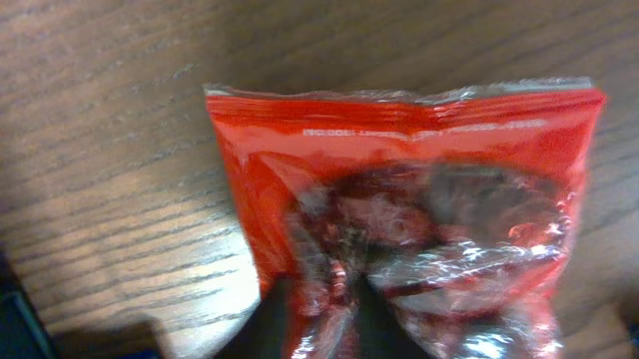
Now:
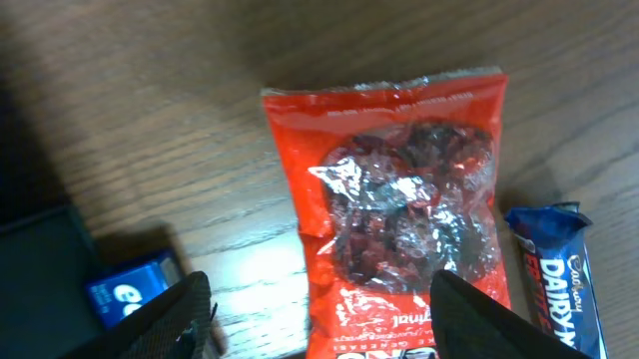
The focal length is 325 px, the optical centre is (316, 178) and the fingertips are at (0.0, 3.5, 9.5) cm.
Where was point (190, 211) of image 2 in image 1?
[184, 304]
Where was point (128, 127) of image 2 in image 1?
[101, 187]
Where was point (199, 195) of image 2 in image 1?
[197, 283]
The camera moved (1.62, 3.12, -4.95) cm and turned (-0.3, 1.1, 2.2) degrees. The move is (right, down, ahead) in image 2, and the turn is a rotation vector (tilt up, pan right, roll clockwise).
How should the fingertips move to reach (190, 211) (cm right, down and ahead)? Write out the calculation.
Match in image 1: (184, 304)
Lens distortion: small
With the camera's turn undone = (184, 304) rotated by (0.3, -1.1, -2.2) degrees = (182, 308)
Shift in y = 308 - 211 = 97 px
Pixels from centre = 308 - 178 = 130 px
Depth = (focal length * move down - pixels from centre * move ahead) / shift = (325 * 3.12 - 130 * (-4.95)) / 97 = (1014 - (-643.5)) / 97 = 1657.5 / 97 = 17.1 cm
Right of the camera = (x - centre x) * depth / focal length = (190 - 316) * 17.1 / 325 = -6.6 cm
Down from the camera = (y - centre y) * depth / focal length = (211 - 178) * 17.1 / 325 = 1.7 cm
Offset = (right, down, depth) - fingertips = (-6.6, 1.7, 17.1) - (0.0, 3.5, 9.5) = (-6.6, -1.8, 7.6) cm
Would the fingertips close on that exact spot? no
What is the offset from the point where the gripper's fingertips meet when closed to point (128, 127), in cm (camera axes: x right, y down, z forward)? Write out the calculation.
Match in image 1: (101, 187)
Lens distortion: small
With the camera's turn undone = (101, 187) rotated by (0.3, -1.1, -2.2) degrees = (92, 194)
Shift in y = 194 - 127 = 67 px
Pixels from centre = 194 - 178 = 16 px
Depth = (focal length * move down - pixels from centre * move ahead) / shift = (325 * 3.12 - 16 * (-4.95)) / 67 = (1014 - (-79.2)) / 67 = 1093.2 / 67 = 16.3 cm
Right of the camera = (x - centre x) * depth / focal length = (128 - 316) * 16.3 / 325 = -9.4 cm
Down from the camera = (y - centre y) * depth / focal length = (127 - 178) * 16.3 / 325 = -2.6 cm
Offset = (right, down, depth) - fingertips = (-9.4, -2.6, 16.3) - (0.0, 3.5, 9.5) = (-9.4, -6.1, 6.8) cm
Would the fingertips close on that exact spot? no
